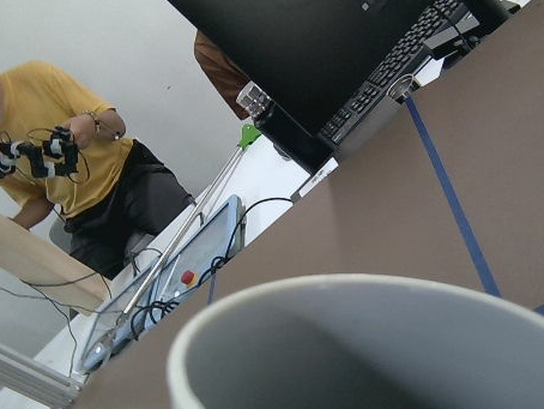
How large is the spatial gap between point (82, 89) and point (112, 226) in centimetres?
48.4

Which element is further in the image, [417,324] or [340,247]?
[340,247]

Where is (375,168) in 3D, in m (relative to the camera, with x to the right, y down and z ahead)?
(0.128, -0.045, 0.682)

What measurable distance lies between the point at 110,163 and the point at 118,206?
15.6 centimetres

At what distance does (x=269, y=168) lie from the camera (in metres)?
1.303

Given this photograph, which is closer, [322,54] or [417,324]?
[417,324]

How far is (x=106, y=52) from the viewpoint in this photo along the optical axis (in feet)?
8.673

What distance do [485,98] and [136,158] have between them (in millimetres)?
1629

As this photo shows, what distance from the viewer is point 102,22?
2.575 m

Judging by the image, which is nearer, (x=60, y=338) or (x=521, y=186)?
(x=521, y=186)

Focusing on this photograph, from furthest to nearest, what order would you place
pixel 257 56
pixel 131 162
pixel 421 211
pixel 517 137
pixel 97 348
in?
pixel 131 162 → pixel 97 348 → pixel 257 56 → pixel 421 211 → pixel 517 137

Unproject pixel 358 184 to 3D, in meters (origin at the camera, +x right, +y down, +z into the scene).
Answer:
(0.109, -0.026, 0.689)

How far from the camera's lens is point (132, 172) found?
201.0 cm

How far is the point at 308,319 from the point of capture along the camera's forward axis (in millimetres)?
142

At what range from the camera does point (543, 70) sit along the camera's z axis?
53.8 centimetres

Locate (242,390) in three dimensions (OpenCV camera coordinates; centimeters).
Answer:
(-0.7, 4.5, 13.4)

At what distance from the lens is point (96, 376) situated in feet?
3.350

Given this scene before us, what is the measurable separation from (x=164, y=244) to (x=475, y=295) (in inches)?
58.96

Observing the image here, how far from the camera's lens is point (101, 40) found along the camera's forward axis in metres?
2.615

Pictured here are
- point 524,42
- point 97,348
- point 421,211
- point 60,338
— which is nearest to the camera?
point 421,211

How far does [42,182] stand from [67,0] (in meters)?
0.933

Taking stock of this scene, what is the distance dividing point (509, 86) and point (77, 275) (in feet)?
4.850

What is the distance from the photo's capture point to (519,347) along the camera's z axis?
0.418ft
